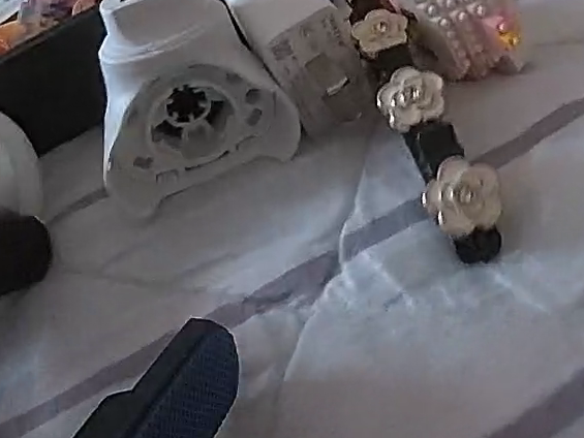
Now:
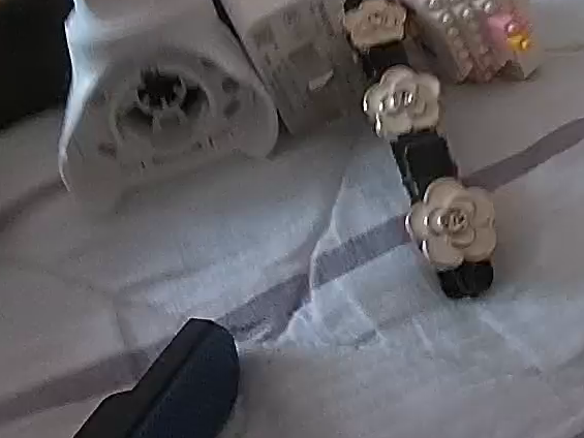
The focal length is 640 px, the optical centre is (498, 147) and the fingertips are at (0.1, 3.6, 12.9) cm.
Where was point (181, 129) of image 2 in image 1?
[209, 139]
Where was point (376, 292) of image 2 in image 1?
[401, 260]
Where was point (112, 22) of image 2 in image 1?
[142, 45]
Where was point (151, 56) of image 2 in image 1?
[180, 74]
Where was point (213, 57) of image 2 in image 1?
[237, 71]
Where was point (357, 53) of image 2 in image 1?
[365, 59]
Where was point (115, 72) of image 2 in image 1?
[148, 91]
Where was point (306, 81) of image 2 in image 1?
[323, 87]
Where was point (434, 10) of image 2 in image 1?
[433, 16]
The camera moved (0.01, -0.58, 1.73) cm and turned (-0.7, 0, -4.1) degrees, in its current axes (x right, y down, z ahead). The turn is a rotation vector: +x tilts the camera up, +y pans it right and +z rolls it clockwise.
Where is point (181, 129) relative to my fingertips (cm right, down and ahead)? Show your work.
Match in image 1: (209, 139)
Lens distortion: too large to triangulate
Depth ≈ 13.6 cm
Right of the camera ≈ -7.4 cm
Down from the camera ≈ -0.4 cm
From the fingertips = (right, down, depth) − fingertips = (-7.4, -0.4, 13.6) − (0.1, 3.6, 12.9) = (-7.5, -4.0, 0.7) cm
Between the fingers? no
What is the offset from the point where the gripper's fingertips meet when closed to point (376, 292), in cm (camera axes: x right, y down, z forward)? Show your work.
Match in image 1: (401, 260)
Lens distortion: small
Corrected for the turn = (401, 260) rotated by (0.7, 0, 4.1) degrees = (394, 245)
Disparity in y = 245 − 292 = -47 px
Pixels from centre = 245 − 147 = 98 px
Depth = (focal length × move down − pixels from centre × move ahead) ÷ disparity = (640 × (-0.58) − 98 × 1.73) ÷ (-47) = (-371.2 − 169.54) ÷ (-47) = -540.74 ÷ (-47) = 11.5 cm
Right of the camera = (x − centre x) × depth ÷ focal length = (376 − 498) × 11.5 ÷ 640 = -2.2 cm
Down from the camera = (y − centre y) × depth ÷ focal length = (292 − 147) × 11.5 ÷ 640 = 2.6 cm
From the fingertips = (right, down, depth) − fingertips = (-2.2, 2.6, 11.5) − (0.1, 3.6, 12.9) = (-2.3, -1.0, -1.4) cm
Between the fingers? maybe
